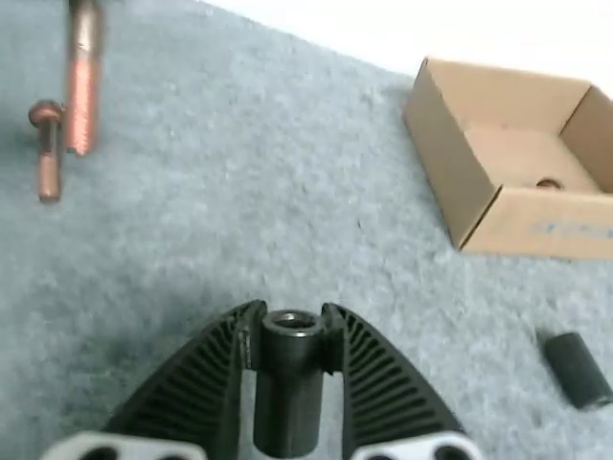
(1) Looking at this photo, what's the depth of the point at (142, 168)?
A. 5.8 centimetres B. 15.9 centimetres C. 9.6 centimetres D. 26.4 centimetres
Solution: D
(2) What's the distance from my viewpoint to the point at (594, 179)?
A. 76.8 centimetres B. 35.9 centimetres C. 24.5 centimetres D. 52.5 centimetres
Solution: B
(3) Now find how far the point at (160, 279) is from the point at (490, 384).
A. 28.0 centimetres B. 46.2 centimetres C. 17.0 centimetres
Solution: C
